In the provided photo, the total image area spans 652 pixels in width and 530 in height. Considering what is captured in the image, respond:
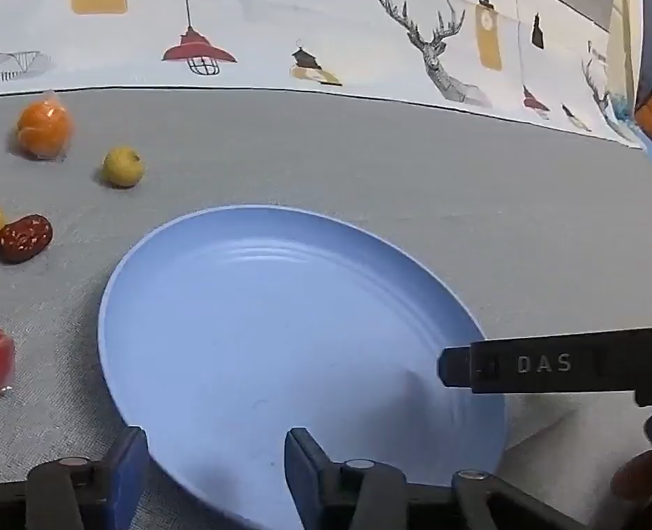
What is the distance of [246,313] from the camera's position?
241 mm

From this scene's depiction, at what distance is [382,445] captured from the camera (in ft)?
0.684

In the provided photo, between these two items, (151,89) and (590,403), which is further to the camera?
(151,89)

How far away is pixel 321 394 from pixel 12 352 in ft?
0.418

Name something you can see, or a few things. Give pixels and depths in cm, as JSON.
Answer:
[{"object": "empty blue plate", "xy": [270, 322], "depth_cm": 24.1}]

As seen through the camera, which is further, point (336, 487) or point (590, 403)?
point (590, 403)

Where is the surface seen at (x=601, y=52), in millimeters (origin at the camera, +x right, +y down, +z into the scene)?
(601, -448, 936)

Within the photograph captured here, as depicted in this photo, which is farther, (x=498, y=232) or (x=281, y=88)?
(x=281, y=88)

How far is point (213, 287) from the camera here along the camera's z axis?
24.4 cm

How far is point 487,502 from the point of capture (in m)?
0.085

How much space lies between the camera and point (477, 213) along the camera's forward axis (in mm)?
417

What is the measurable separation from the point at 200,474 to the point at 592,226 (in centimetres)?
47.7

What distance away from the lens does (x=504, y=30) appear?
29.59 inches

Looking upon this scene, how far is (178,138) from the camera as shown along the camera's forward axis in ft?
1.173

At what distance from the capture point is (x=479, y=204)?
432mm

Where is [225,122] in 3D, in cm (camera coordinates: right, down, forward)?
(-7.5, -11.2, 39.8)

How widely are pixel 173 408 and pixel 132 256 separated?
0.068 metres

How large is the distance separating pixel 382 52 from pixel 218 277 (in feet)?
1.556
